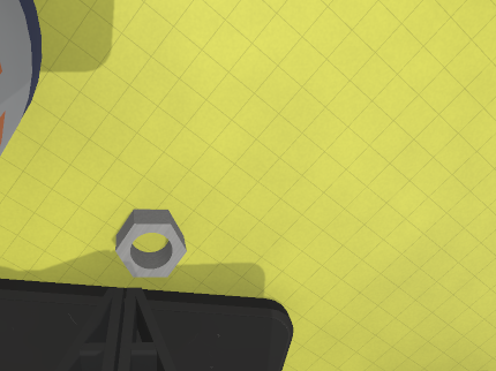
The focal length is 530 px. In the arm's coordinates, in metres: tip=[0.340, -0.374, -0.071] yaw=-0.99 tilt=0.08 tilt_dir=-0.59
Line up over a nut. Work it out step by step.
Nut: at (156, 258)
Spot straight below the gripper: (125, 250)
Offset right in the picture ≈ 0.009 m
Offset up in the picture ≈ -0.001 m
Picture right, in the arm's axes = (cos(yaw), sin(yaw)) = (cos(-0.99), sin(-0.99)) = (0.549, -0.836)
Picture up, in the arm's axes = (-sin(yaw), cos(yaw)) = (0.836, 0.549)
Move = offset right × picture right + offset up × picture up = 0.009 × (0.549, -0.836) + (-0.001) × (0.836, 0.549) = (0.004, -0.008) m
Goal = tip + move = (0.340, -0.374) + (0.004, -0.008) = (0.344, -0.382) m
Distance to move = √(0.004² + (-0.008)²) = 0.009 m
Lined up before the move (within 0.02 m)? 0.009 < 0.02, so yes
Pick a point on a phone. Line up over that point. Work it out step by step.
Phone: at (16, 343)
Spot straight below the gripper: (125, 250)
Offset right in the picture ≈ -0.031 m
Offset up in the picture ≈ -0.024 m
Picture right, in the arm's axes = (cos(yaw), sin(yaw)) = (cos(-0.99), sin(-0.99)) = (0.549, -0.836)
Picture up, in the arm's axes = (-sin(yaw), cos(yaw)) = (0.836, 0.549)
Move = offset right × picture right + offset up × picture up = -0.031 × (0.549, -0.836) + (-0.024) × (0.836, 0.549) = (-0.037, 0.013) m
Goal = tip + move = (0.340, -0.374) + (-0.037, 0.013) = (0.303, -0.361) m
Distance to move = √((-0.037)² + 0.013²) = 0.039 m
Lined up before the move (within 0.02 m)? 0.039 ≥ 0.02, so no
